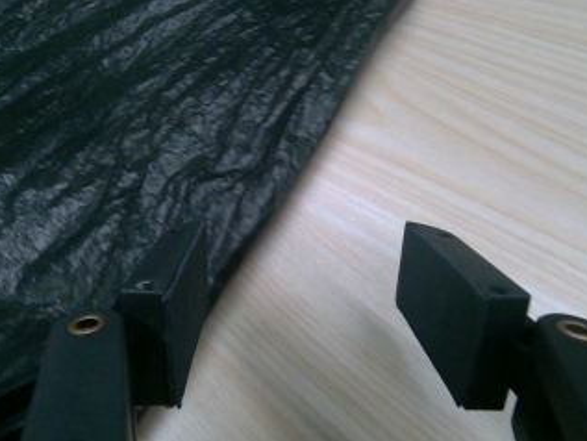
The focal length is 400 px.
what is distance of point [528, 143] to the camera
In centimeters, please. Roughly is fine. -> 15 centimeters.
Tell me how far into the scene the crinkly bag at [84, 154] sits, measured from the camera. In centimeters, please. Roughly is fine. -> 14 centimeters.
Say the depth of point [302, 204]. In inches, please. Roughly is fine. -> 6 inches.
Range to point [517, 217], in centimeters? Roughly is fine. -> 14 centimeters.
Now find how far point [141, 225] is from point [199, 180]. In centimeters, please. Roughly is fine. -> 2 centimeters.
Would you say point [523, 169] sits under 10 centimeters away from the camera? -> No.
